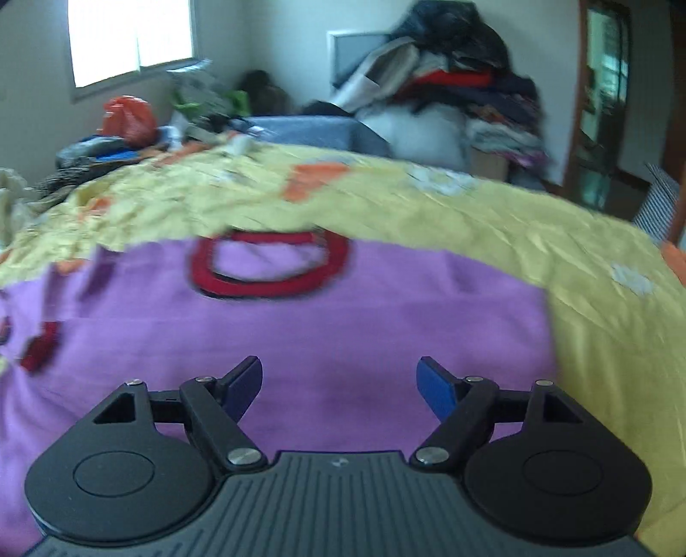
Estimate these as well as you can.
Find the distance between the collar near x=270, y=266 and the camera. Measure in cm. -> about 28.6 cm
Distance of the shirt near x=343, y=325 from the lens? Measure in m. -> about 0.223 m
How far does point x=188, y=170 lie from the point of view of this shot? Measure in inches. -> about 21.6 in
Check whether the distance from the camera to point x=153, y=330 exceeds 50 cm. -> nope
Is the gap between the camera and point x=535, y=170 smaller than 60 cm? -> nope
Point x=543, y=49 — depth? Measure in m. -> about 1.222 m
